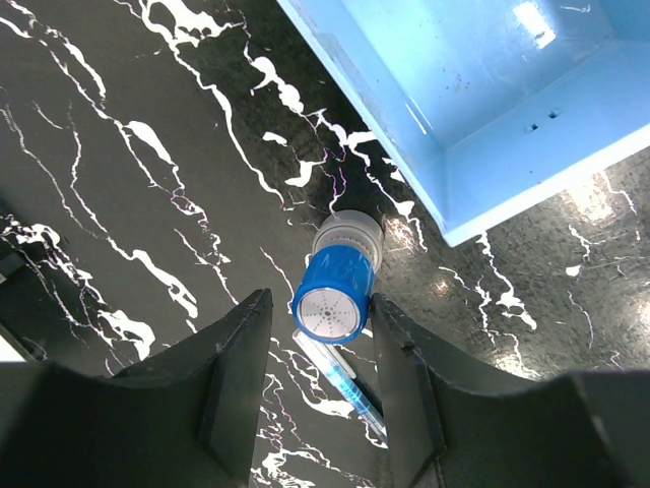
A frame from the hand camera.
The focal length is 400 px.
**Say the depth of the upright blue-capped bottle at <332, 294>. [cm] Tell me briefly.**
13.7 cm, roughly.

**Between the spot at pixel <618, 141> and the spot at pixel <131, 180>, which is at greater depth? Tell me briefly.**
I'd go with the spot at pixel <131, 180>.

**Assess if the spot at pixel <545, 110> is at a larger distance from the camera than the spot at pixel <268, 231>.**
no

**the depth at the thin blue pen at <356, 395> in cm? Tell me briefly.**
23.3 cm or so.

**Could you estimate how far the spot at pixel <20, 94> is from the camera in cm? Tell me briefly.**
Roughly 19.6 cm.

**distance camera the spot at pixel <129, 234>
[cm] Tell me briefly.**
Roughly 22.2 cm.

